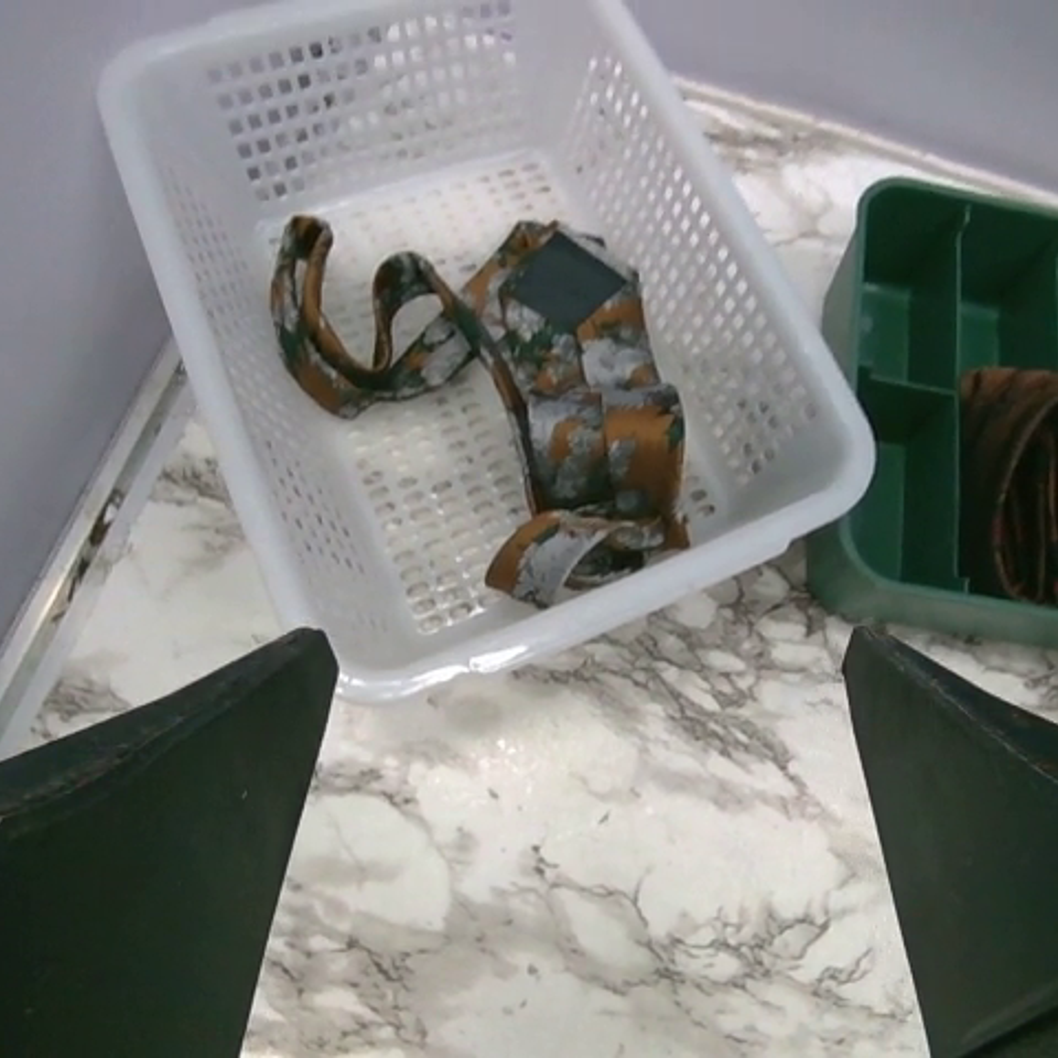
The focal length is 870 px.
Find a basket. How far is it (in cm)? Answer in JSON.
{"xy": [417, 122], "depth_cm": 50.4}
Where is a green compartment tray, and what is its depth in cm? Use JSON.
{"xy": [953, 285], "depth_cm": 47.5}
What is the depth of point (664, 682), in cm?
44.9
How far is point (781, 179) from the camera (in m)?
0.567
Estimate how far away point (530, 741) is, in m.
0.431
